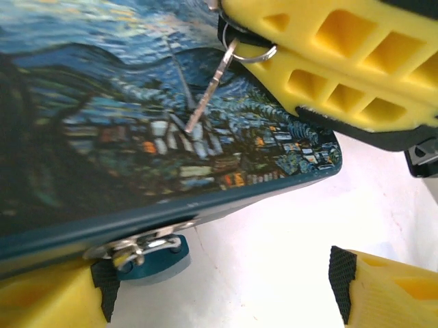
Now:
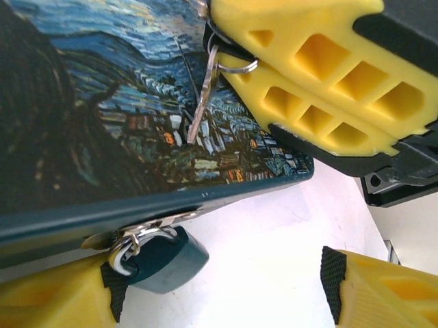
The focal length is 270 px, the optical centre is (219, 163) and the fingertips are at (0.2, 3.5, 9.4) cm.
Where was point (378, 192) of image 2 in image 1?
[423, 163]
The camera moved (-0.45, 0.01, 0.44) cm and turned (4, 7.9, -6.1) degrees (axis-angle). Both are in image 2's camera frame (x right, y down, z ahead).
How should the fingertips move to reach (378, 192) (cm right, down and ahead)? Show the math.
Same point in image 1: (423, 163)
Lens distortion: small
With the camera's turn undone = (423, 163) rotated by (-4, -7.9, 6.1) degrees = (369, 199)
Disparity in x = 369 − 378 = -9 px, too small to triangulate
Estimated depth ≈ 12.0 cm
Right of the camera = (x − centre x) × depth / focal length = (378 − 219) × 12.0 / 270 = 7.1 cm
Down from the camera = (y − centre y) × depth / focal length = (192 − 163) × 12.0 / 270 = 1.3 cm
Offset = (right, down, depth) − fingertips = (7.1, 1.3, 12.0) − (0.2, 3.5, 9.4) = (6.9, -2.2, 2.6) cm
Between the fingers? no
